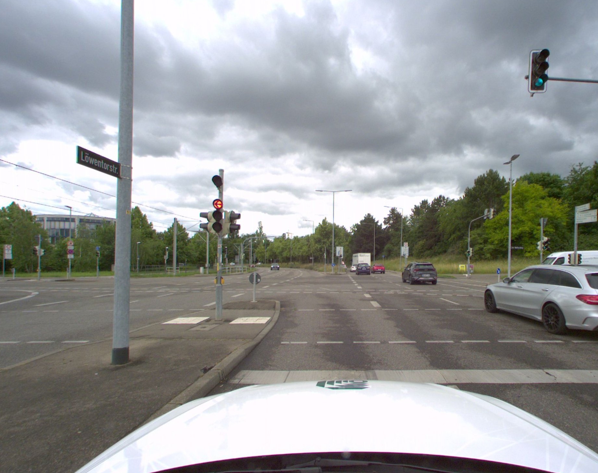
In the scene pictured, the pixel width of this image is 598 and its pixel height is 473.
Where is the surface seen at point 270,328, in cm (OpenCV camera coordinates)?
(-62, 210, 726)

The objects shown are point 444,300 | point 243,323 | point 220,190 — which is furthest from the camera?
point 444,300

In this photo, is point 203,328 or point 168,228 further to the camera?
point 168,228

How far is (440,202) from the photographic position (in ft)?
219

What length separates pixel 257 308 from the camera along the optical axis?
10.4 meters

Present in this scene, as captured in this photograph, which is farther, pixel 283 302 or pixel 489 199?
pixel 489 199

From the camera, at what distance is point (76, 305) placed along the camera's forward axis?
42.6 feet

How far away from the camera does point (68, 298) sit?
51.8ft

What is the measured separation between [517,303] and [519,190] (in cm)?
4747

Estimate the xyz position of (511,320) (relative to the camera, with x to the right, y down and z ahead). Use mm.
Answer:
(5525, 2124, 7359)

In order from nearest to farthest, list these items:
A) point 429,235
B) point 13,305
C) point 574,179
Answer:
point 13,305
point 574,179
point 429,235

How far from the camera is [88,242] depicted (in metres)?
51.3

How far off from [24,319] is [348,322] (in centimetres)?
920

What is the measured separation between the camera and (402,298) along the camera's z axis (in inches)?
487

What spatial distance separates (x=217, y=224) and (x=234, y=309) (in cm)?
335

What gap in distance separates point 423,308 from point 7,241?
6137cm

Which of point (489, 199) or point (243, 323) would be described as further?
point (489, 199)

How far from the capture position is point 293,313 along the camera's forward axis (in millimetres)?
9276

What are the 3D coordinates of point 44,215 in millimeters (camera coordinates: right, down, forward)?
(-55115, -4168, 77421)

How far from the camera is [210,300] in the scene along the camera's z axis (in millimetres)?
13314

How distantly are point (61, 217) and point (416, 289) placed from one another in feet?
274

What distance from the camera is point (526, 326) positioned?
650 cm

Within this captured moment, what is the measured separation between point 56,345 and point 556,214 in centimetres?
5233
